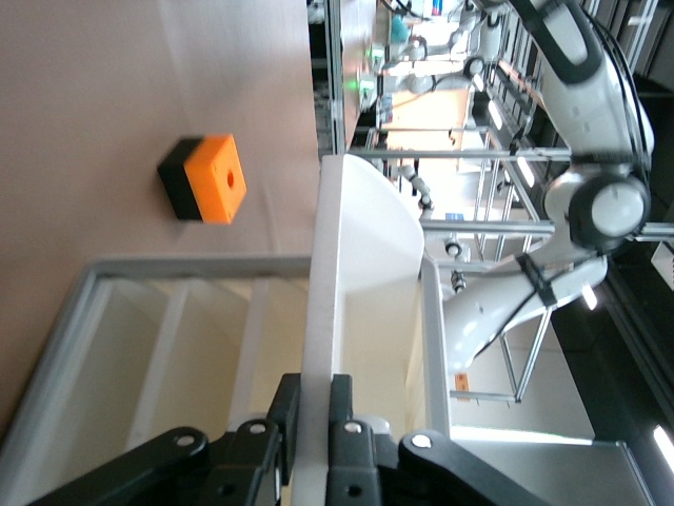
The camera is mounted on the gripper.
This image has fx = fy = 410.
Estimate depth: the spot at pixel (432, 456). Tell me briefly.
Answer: The z-distance from the camera to the spot at pixel (432, 456) is 4.1 inches.
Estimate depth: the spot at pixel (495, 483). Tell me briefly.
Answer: The z-distance from the camera to the spot at pixel (495, 483) is 3.7 inches.
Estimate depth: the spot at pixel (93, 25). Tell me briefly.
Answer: The z-distance from the camera to the spot at pixel (93, 25) is 13.2 inches.
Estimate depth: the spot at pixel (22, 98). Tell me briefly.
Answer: The z-distance from the camera to the spot at pixel (22, 98) is 10.8 inches.
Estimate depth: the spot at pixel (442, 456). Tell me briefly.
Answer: The z-distance from the camera to the spot at pixel (442, 456) is 4.1 inches.
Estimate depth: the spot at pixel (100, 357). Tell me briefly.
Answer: The z-distance from the camera to the spot at pixel (100, 357) is 12.6 inches.
